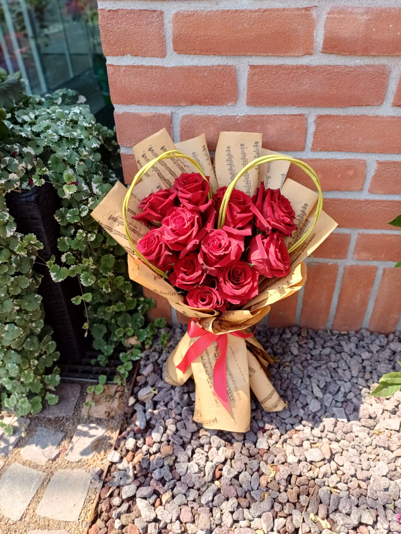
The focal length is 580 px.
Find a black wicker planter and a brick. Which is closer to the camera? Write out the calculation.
Black wicker planter: pixel (50, 292), depth ≈ 110.7 cm
Brick: pixel (244, 32), depth ≈ 90.6 cm
Comparison: 90.6 < 110.7
Closer to the camera: brick
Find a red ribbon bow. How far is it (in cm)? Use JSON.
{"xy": [219, 361], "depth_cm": 100.0}
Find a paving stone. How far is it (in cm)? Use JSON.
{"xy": [65, 495], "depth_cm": 98.6}
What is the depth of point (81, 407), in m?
1.131
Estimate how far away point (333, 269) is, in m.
1.129
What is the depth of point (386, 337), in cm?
119.4
